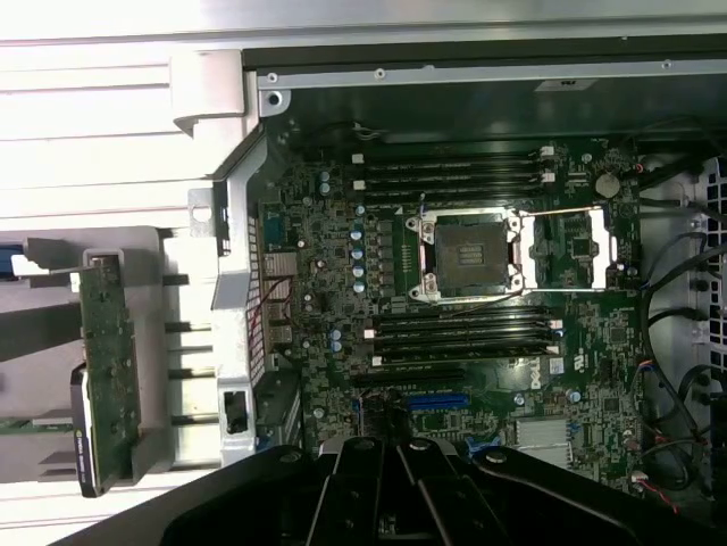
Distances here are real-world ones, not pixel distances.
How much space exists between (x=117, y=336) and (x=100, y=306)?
0.102ft

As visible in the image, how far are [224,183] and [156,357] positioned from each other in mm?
213

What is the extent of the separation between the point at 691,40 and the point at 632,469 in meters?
0.325

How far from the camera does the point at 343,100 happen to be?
0.233m

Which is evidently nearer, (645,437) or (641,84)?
(641,84)

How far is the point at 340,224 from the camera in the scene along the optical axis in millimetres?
356

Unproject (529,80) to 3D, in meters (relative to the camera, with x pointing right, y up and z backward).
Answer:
(0.080, 0.094, -0.212)

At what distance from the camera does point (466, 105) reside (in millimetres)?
259

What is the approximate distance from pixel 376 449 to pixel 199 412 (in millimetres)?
315

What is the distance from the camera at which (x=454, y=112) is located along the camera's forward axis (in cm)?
27.5

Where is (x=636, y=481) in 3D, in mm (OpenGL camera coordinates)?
(229, -170, -370)

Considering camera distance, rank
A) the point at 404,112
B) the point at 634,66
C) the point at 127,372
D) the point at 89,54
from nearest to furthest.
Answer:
the point at 634,66
the point at 404,112
the point at 127,372
the point at 89,54

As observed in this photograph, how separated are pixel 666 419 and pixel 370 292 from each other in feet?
0.876

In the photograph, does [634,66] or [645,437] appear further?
[645,437]

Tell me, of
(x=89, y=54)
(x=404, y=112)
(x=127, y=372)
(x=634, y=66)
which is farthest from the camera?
(x=89, y=54)

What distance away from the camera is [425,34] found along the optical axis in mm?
367

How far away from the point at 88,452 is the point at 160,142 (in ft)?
0.789

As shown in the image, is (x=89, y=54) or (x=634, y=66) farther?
(x=89, y=54)

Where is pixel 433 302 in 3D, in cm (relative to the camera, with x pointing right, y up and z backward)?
(5.7, -1.9, -35.8)

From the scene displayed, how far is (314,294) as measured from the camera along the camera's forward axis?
35.6 centimetres

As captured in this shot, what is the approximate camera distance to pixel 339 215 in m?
0.355

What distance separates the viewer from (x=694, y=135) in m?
0.361

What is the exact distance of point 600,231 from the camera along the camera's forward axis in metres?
0.315
